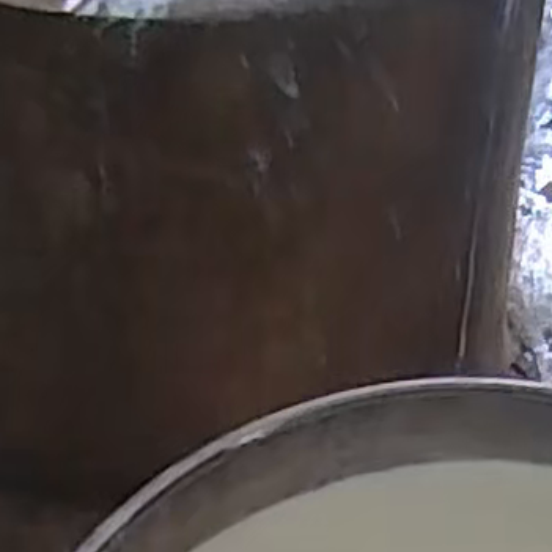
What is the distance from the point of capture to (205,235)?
4.569 ft

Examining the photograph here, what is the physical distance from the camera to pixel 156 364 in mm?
1471

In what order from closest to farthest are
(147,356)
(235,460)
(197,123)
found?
1. (235,460)
2. (197,123)
3. (147,356)

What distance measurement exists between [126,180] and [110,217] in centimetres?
5.9

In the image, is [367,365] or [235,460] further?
[367,365]

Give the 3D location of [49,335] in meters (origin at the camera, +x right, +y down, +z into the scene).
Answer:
(-0.295, 0.078, 1.470)

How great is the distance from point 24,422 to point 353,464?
2.272 feet

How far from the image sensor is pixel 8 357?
1.494 m

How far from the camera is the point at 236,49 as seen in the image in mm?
1294

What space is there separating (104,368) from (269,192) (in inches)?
12.93

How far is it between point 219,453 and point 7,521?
2.540 ft

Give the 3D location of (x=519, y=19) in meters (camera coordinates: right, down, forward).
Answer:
(0.344, -0.362, 1.537)

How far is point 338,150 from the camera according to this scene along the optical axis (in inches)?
55.25

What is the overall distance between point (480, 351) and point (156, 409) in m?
0.658

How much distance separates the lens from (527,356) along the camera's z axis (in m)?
2.206

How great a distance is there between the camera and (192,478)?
85.9 centimetres

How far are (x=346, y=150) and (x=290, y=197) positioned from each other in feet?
0.314

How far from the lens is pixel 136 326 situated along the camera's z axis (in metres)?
1.449

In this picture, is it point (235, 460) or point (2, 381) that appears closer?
point (235, 460)

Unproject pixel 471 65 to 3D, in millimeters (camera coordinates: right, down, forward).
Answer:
(264, -286, 1482)

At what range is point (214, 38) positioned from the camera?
4.174ft

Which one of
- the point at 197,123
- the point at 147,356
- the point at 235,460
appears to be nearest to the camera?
the point at 235,460

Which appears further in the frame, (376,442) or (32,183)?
(32,183)
